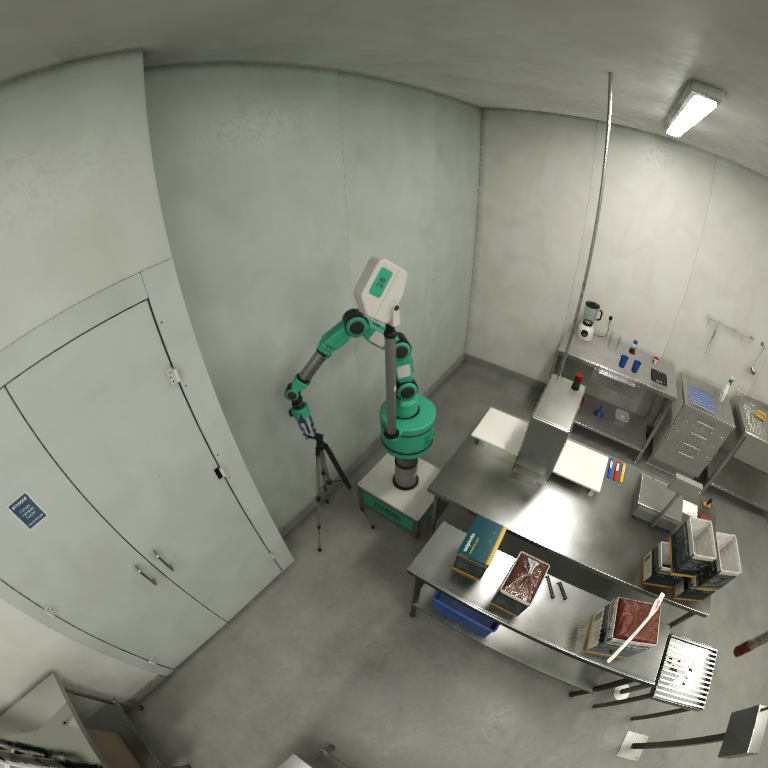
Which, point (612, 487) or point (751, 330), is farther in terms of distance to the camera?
point (751, 330)

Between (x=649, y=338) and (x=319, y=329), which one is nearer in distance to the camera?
(x=319, y=329)

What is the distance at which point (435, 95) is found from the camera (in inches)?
79.28

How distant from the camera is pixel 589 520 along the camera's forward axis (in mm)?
1585

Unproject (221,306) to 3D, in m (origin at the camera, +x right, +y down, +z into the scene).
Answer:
(-0.740, -0.353, 1.469)

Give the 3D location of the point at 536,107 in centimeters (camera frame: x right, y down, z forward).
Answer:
(127.6, -231.4, 212.6)

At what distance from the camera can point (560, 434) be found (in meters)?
1.562

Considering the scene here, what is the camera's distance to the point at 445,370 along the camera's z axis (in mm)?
4004

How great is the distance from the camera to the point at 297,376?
180.6 centimetres

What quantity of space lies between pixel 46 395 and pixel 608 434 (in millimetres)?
3968

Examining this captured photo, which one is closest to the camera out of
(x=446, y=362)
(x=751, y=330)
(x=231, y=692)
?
(x=231, y=692)

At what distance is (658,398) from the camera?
112.97 inches

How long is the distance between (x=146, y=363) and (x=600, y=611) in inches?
81.70

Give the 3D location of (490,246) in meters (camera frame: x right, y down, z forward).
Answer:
(1.107, -1.429, 3.372)

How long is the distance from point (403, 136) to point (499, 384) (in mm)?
2857

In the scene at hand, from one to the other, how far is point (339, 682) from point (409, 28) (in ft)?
10.566

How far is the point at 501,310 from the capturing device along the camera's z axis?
3.692 meters

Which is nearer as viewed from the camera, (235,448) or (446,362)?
(235,448)

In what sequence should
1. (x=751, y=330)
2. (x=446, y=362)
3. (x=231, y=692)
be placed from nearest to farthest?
1. (x=231, y=692)
2. (x=751, y=330)
3. (x=446, y=362)

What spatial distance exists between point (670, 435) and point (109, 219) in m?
4.031

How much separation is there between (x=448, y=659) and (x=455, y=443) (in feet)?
6.376

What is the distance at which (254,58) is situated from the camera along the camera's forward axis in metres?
0.947

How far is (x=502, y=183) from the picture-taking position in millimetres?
2917
